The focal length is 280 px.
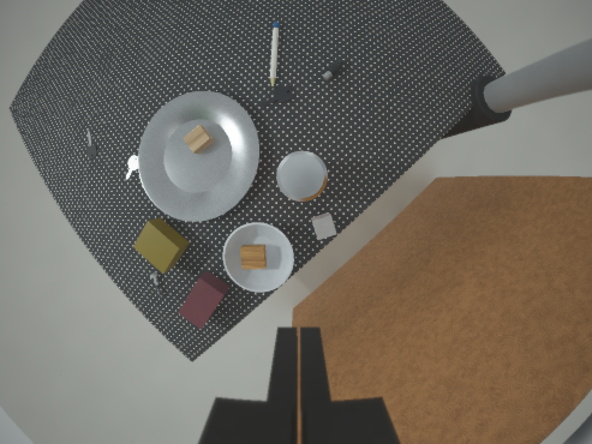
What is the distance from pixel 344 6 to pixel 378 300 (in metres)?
0.68

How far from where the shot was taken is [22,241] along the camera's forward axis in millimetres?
1170

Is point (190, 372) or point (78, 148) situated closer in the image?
point (78, 148)

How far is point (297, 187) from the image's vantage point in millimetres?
282

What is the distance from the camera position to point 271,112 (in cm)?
40.0

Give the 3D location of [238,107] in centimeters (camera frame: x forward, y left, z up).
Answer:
(38.5, 8.6, 17.2)

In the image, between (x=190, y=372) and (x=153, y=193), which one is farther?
(x=190, y=372)

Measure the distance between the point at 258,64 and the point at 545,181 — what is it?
0.66 m

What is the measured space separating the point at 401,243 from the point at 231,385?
110.8 cm

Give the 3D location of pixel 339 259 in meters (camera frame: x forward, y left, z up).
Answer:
(1.145, -0.181, -0.158)

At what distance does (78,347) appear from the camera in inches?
49.21

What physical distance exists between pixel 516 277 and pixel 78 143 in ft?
2.77

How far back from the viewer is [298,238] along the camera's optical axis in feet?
1.39

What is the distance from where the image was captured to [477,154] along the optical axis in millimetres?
1072

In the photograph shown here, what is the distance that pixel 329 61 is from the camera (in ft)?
1.27

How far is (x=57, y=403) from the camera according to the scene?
53.33 inches

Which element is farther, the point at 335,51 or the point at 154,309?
the point at 154,309
